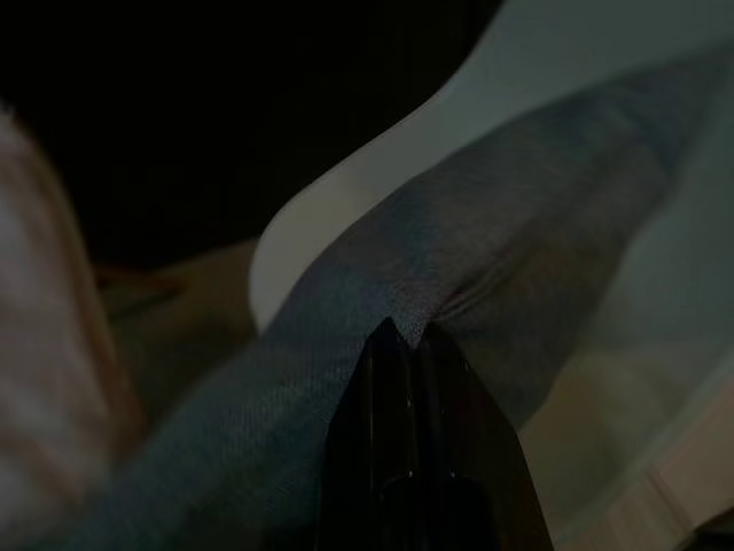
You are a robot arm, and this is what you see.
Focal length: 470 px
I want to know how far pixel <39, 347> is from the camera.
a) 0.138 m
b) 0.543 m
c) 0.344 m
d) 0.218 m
c
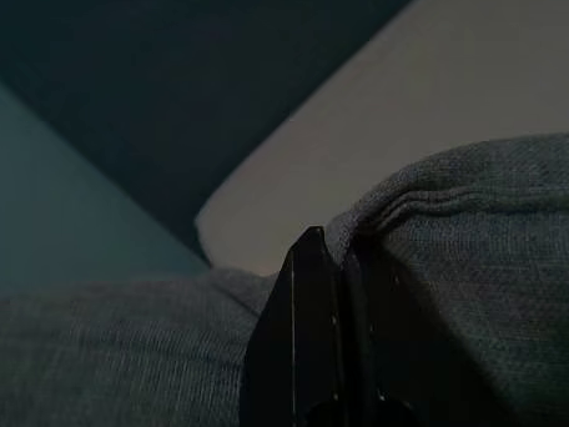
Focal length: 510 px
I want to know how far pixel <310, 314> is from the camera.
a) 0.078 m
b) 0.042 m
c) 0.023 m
a
